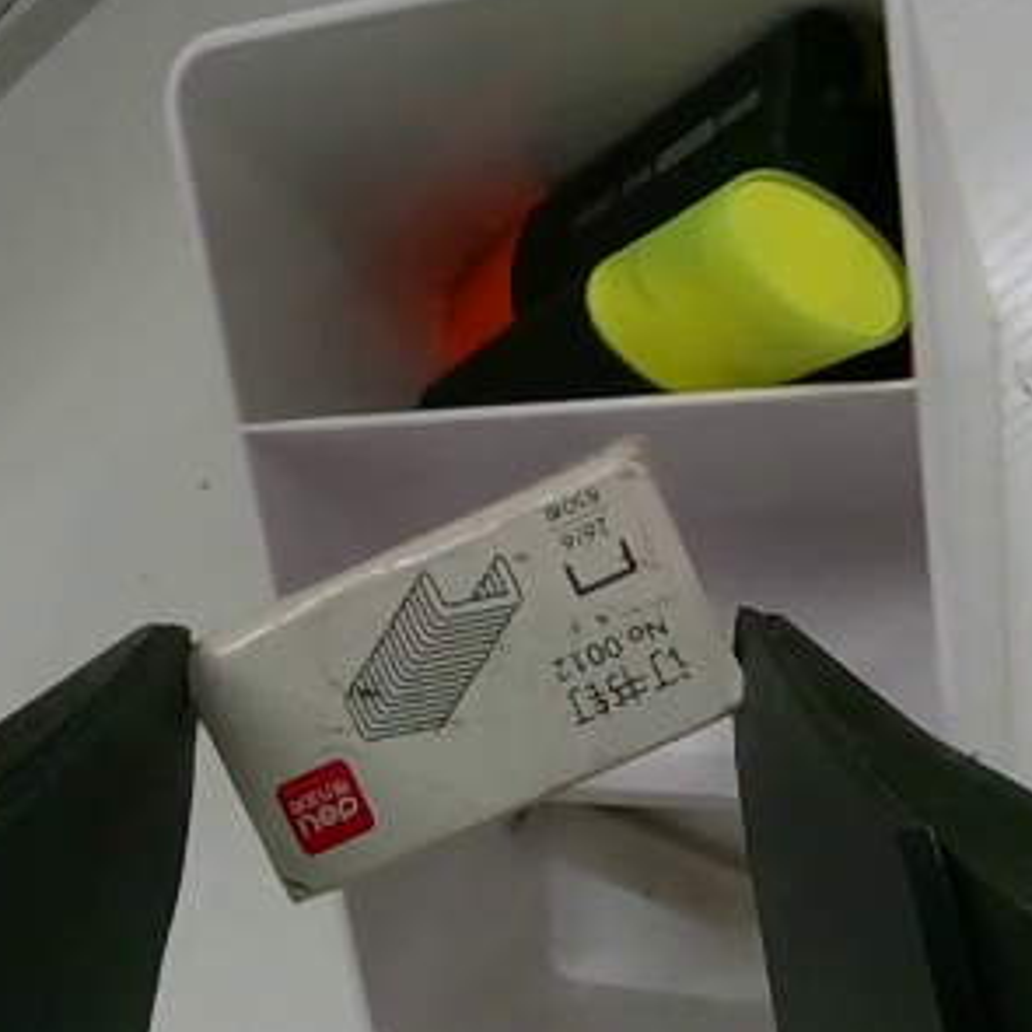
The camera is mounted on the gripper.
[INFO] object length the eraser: 5 centimeters.
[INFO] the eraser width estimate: 3 centimeters.
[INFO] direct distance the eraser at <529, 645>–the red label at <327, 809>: 3 centimeters.
